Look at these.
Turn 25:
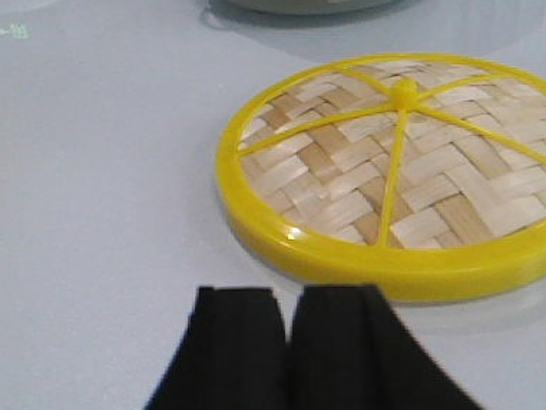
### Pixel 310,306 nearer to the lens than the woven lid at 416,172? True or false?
true

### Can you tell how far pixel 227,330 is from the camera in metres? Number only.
0.104

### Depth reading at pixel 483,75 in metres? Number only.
0.432

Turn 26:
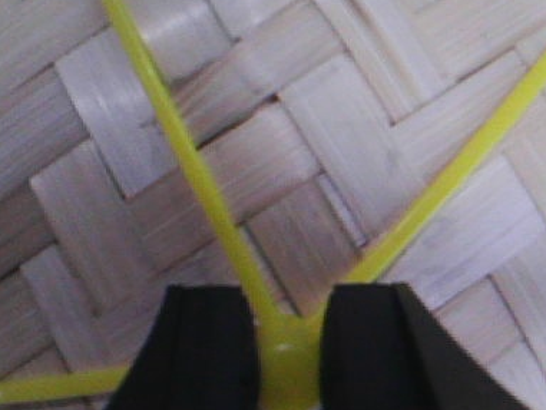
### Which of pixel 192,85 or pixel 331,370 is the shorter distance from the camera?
pixel 331,370

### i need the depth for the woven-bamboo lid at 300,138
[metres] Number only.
0.127

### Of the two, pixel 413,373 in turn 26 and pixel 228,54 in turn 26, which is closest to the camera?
pixel 413,373 in turn 26

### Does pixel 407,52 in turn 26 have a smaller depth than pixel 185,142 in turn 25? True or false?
true

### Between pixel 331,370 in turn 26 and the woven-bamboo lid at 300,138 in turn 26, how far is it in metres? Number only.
0.045

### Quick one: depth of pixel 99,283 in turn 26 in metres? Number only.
0.126

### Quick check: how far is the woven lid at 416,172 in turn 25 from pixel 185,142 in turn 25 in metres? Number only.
0.169

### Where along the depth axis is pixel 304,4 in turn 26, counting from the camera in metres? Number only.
0.132

